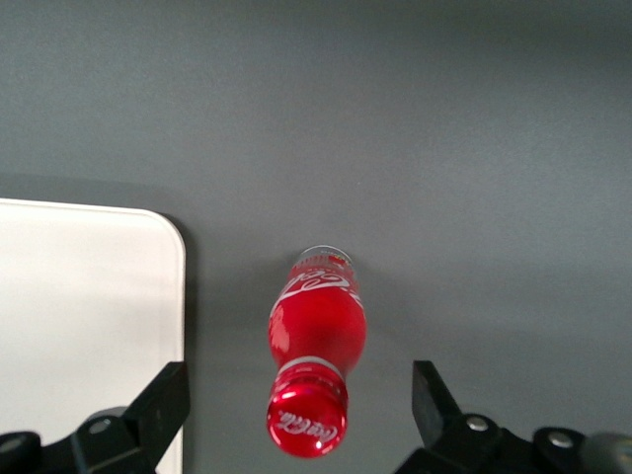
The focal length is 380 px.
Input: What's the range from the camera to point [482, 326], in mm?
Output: Approximately 301 millimetres
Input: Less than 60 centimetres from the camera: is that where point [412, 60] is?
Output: Yes
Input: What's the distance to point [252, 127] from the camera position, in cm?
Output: Approximately 28.0 centimetres
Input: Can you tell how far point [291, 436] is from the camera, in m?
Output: Approximately 0.135 metres
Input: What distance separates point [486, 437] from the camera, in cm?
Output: Approximately 9.0 centimetres
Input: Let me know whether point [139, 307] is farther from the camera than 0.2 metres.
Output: Yes
